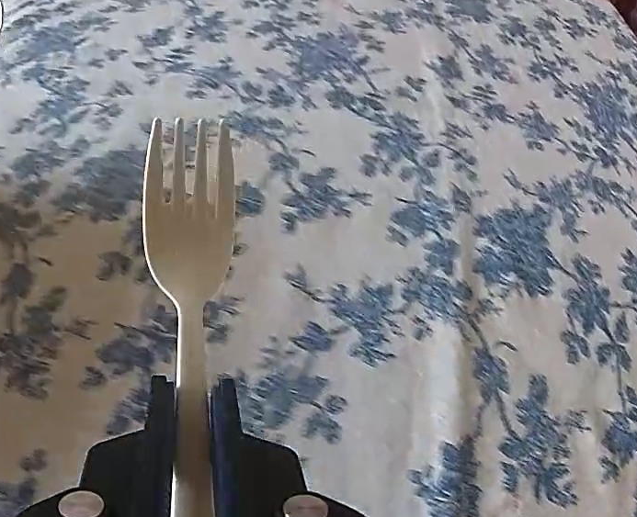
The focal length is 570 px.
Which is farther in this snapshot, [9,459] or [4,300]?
[4,300]

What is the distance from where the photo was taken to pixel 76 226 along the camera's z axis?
0.28 metres

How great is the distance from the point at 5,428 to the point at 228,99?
251 millimetres

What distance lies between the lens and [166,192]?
0.529 ft

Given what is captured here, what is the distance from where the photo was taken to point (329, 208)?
11.91 inches

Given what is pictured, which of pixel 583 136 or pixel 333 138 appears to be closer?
pixel 333 138

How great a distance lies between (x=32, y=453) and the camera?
19.9cm

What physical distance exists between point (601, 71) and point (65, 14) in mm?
495

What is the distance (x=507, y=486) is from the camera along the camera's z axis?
21.0 centimetres

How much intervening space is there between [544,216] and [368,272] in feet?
0.40

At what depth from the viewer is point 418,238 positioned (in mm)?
294

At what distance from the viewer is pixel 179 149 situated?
0.559 ft

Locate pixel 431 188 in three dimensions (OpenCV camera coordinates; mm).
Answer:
(66, -39, 320)

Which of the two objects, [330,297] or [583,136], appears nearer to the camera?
[330,297]

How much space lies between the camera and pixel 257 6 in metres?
0.47

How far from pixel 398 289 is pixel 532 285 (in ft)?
0.24

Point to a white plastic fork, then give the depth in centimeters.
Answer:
(188, 227), 15.6 centimeters

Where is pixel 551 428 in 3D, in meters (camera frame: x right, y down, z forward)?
(0.106, 0.073, 0.228)
